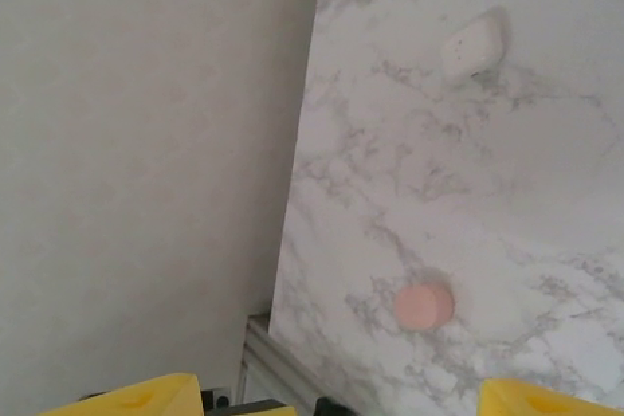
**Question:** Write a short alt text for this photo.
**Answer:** Two small objects on a marbled surface, seen from above a gripper.

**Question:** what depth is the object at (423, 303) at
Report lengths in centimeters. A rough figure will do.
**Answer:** approximately 47 centimeters

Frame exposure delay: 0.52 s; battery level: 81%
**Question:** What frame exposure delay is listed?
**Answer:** 0.52 s

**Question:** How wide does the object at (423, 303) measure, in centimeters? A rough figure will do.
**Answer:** approximately 6 centimeters

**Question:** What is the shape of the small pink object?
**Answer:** It looks like a short, rounded cylinder.

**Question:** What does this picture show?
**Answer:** A marble-patterned surface beside a pale wall holds a small pink object and a small white object, with yellow gripper tips at the bottom edge.

